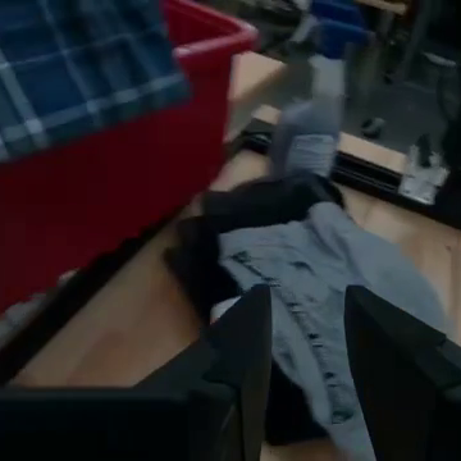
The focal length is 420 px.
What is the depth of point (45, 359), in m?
0.39
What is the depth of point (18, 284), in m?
0.37
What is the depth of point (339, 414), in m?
0.35
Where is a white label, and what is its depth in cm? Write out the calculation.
Pixel: (313, 153)
Edge pixels: (291, 150), (333, 156)
Size in the image = √((333 − 291)² + (156 − 150)²) = 42 px
Physical size ≈ 6.3 cm
Distance = focal length × physical size / size in the image = 420 × 6.3 / 42 = 63.0 cm
